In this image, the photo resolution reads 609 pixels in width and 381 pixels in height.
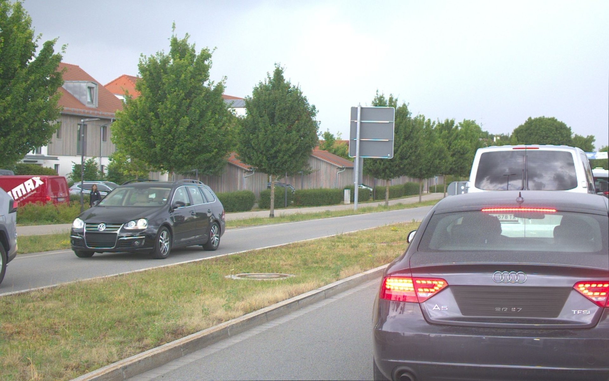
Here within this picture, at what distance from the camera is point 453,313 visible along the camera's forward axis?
6.17 metres

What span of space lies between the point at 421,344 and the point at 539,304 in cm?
69

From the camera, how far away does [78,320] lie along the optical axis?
10.6 meters

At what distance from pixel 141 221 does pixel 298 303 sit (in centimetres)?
800

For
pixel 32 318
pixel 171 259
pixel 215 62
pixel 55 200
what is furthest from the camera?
pixel 55 200

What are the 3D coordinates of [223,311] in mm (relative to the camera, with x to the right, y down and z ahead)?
(-827, 1292, 11317)

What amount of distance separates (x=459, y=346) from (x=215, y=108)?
32814 millimetres

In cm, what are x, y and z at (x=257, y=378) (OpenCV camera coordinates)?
(-35, 147, 838)

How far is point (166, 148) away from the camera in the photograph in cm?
3809

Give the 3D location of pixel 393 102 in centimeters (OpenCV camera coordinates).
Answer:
(611, -560, 7292)

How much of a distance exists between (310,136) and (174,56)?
1258 centimetres

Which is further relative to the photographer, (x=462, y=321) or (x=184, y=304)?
(x=184, y=304)

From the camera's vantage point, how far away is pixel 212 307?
1159 cm

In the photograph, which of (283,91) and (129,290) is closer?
(129,290)

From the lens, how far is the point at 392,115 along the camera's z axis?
60.5 m

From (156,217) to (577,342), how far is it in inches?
567

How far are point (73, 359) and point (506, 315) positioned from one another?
11.9ft

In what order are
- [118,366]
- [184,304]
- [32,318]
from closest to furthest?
1. [118,366]
2. [32,318]
3. [184,304]

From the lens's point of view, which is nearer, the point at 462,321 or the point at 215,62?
the point at 462,321

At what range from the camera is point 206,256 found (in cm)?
2069

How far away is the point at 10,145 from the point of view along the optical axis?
26.8 m

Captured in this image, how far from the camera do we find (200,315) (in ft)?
36.5

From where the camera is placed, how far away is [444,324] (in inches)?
242
